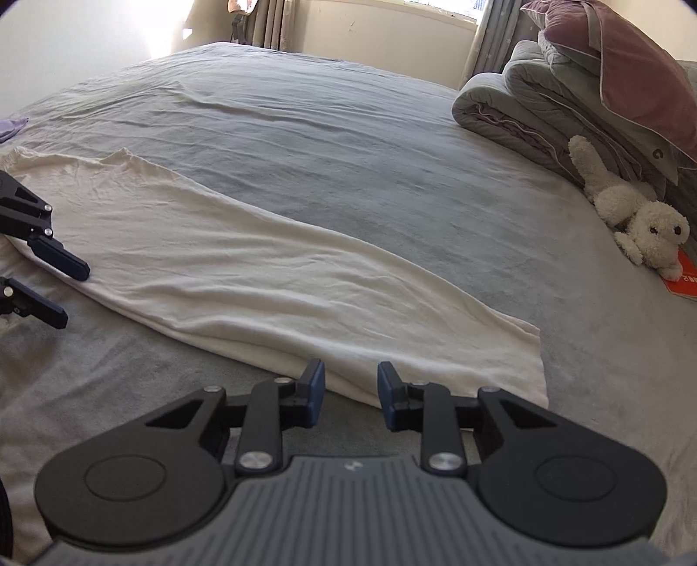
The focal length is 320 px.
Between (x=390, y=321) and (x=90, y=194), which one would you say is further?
(x=90, y=194)

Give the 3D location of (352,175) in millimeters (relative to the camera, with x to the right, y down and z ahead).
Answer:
(1, -133, 364)

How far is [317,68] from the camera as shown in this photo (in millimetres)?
976

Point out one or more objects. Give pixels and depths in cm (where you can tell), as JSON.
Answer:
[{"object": "long cream garment", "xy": [261, 270], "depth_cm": 22.3}, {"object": "white plush dog", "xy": [641, 227]}]

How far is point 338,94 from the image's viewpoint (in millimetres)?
670

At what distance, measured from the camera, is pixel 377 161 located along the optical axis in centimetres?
41.0

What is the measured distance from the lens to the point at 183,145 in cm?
36.4

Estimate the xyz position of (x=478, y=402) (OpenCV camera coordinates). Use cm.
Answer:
(3.9, 3.4, 8.9)

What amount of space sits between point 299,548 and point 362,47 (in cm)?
274.2

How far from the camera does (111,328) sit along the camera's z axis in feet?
0.55

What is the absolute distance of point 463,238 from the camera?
1.026 ft

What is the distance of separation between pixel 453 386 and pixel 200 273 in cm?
18.3

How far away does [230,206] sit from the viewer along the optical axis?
26.2 cm

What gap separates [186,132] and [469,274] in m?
0.43

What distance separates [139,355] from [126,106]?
64.7cm

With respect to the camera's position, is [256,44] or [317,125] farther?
[256,44]

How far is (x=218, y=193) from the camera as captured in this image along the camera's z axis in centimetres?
27.5

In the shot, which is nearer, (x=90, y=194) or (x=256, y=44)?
(x=90, y=194)
